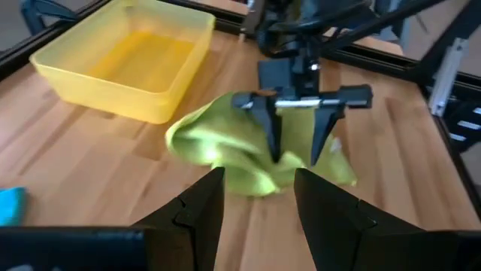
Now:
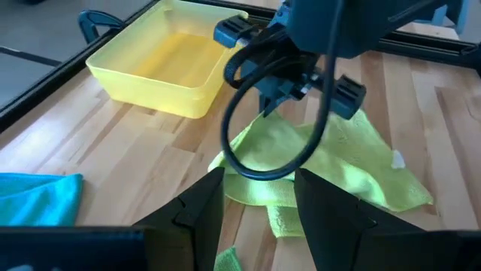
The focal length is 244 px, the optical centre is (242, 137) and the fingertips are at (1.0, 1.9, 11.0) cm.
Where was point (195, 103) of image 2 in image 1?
[158, 108]
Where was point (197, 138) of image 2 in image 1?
[160, 145]
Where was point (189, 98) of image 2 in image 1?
[152, 104]
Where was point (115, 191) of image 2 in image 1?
[67, 205]
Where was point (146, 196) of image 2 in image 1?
[103, 209]
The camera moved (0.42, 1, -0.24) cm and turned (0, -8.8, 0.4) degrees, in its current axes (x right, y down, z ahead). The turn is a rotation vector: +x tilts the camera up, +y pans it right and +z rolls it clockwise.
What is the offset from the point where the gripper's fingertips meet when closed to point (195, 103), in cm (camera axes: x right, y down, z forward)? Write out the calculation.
Same point in image 1: (158, 108)
Lens distortion: small
Corrected for the turn = (158, 108) rotated by (0, 8.8, -0.4) degrees = (198, 110)
Shift in y = 110 - 103 = 7 px, too small to triangulate
Depth: about 35.0 cm
Right of the camera = (x - centre x) * depth / focal length = (195 - 242) * 35.0 / 244 = -6.7 cm
Down from the camera = (y - centre y) * depth / focal length = (103 - 137) * 35.0 / 244 = -4.9 cm
From the fingertips = (right, down, depth) - fingertips = (-6.7, -4.9, 35.0) - (1.0, 1.9, 11.0) = (-7.7, -6.8, 24.0) cm
Would the fingertips close on that exact spot? no
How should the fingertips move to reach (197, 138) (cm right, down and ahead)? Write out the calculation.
Same point in image 1: (160, 145)
Lens distortion: small
Corrected for the turn = (160, 145) rotated by (0, 8.8, -0.4) degrees = (200, 145)
Shift in y = 145 - 138 = 7 px, too small to triangulate
Depth: about 35.2 cm
Right of the camera = (x - centre x) * depth / focal length = (197 - 242) * 35.2 / 244 = -6.5 cm
Down from the camera = (y - centre y) * depth / focal length = (138 - 137) * 35.2 / 244 = 0.1 cm
From the fingertips = (right, down, depth) - fingertips = (-6.5, 0.1, 35.2) - (1.0, 1.9, 11.0) = (-7.5, -1.8, 24.2) cm
Would the fingertips close on that exact spot? no
